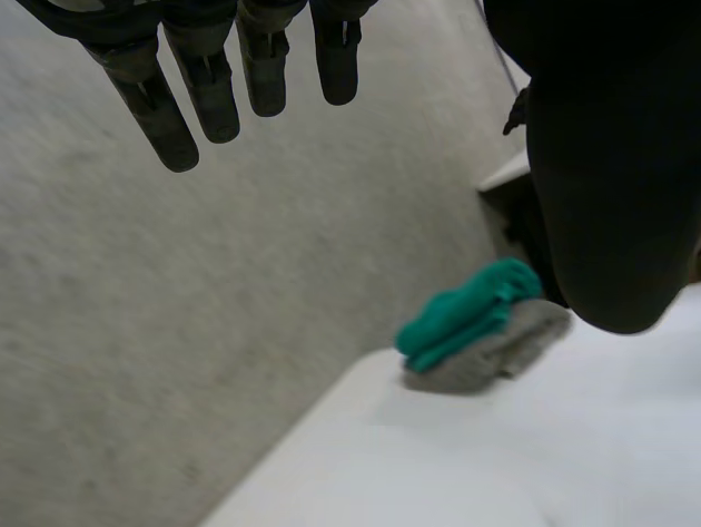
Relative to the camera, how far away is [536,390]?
53.3 cm

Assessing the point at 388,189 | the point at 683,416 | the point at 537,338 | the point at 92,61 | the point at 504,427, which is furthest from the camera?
the point at 388,189

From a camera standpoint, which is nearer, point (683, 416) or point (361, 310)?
point (683, 416)

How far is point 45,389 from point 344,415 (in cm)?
43.4

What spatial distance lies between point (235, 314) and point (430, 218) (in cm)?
78.8

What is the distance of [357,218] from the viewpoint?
1.110 metres

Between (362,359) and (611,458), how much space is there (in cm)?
60.3

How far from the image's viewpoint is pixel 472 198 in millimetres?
1655

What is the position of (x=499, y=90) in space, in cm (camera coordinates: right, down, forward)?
(77.8, -90.4, 228.6)

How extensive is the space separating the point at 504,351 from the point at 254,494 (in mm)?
421

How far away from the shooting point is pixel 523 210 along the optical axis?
1.815m

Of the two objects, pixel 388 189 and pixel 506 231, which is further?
pixel 506 231

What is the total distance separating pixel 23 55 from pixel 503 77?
2312mm

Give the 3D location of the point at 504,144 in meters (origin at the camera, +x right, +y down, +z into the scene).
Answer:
(0.746, -0.577, 2.114)

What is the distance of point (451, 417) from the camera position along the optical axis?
0.571 m

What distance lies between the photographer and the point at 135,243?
0.683 metres

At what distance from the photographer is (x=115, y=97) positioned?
0.728m

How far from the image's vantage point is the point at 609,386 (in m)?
0.478

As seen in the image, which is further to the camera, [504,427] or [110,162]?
[110,162]

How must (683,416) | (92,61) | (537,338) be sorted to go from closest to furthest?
(683,416) < (537,338) < (92,61)

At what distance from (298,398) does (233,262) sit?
284 mm

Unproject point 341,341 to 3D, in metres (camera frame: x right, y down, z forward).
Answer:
(-0.021, 0.170, 0.949)

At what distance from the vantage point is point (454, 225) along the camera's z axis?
149.5cm
